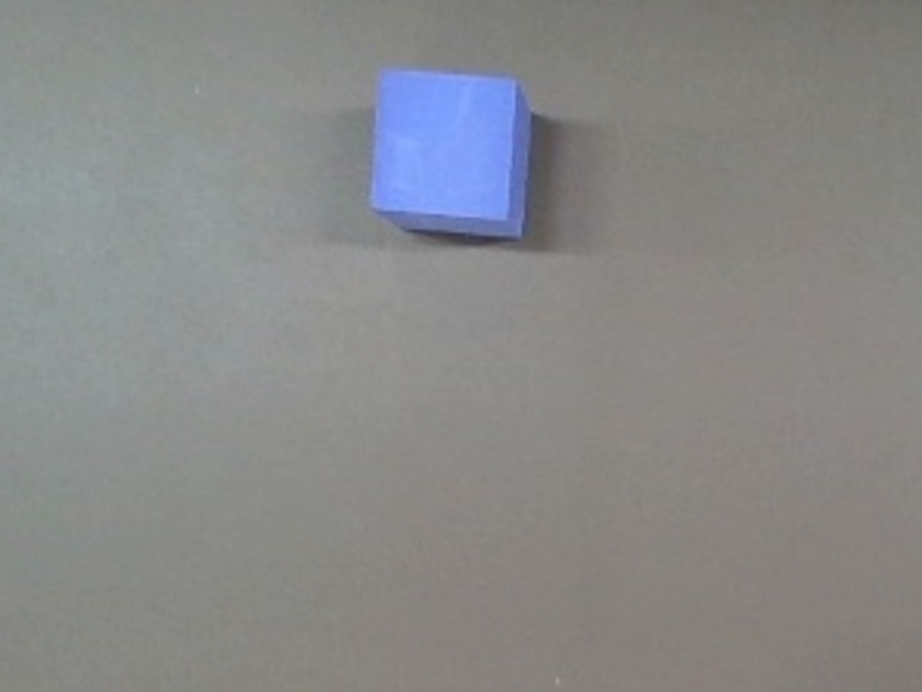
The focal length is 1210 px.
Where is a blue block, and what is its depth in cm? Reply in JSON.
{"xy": [454, 131], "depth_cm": 51.3}
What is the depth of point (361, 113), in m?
0.571
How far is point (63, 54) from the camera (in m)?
0.569
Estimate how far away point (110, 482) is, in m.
0.587
